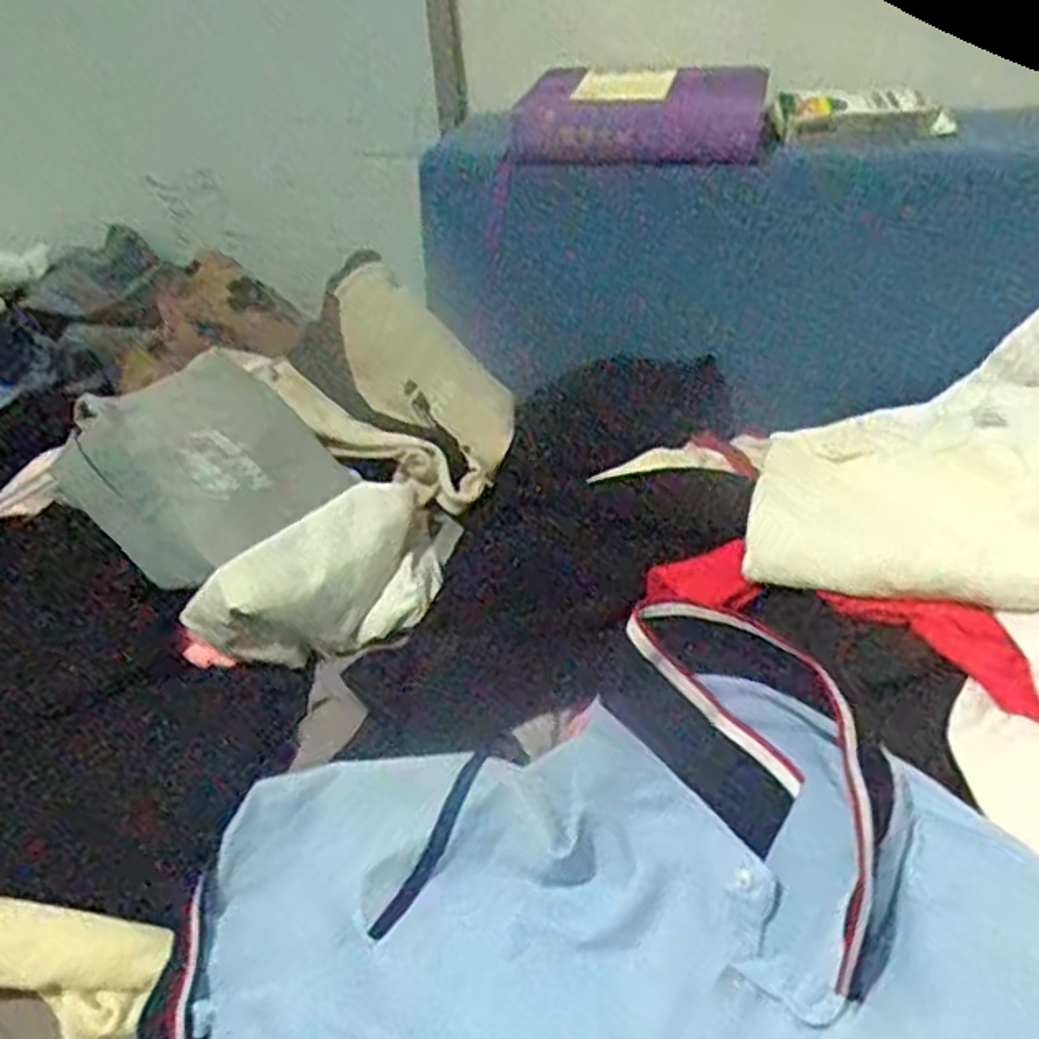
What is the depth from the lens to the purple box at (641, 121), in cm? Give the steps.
Opposite edges: (511, 115), (769, 115)
Actual span parallel to the image plane ≈ 20.0 cm
Span in the image = 769 − 511 = 258 px
Focal length ≈ 950 px
Depth = focal length × actual span ÷ span in the image = 950 × 20.0 ÷ 258 = 73.6 cm
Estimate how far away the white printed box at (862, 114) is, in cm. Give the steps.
Opposite edges: (770, 116), (950, 111)
Actual span parallel to the image plane ≈ 13.7 cm
Span in the image = √((950 − 770)² + (116 − 111)²) = 180 px
Depth = focal length × actual span ÷ span in the image = 950 × 13.7 ÷ 180 = 72.3 cm
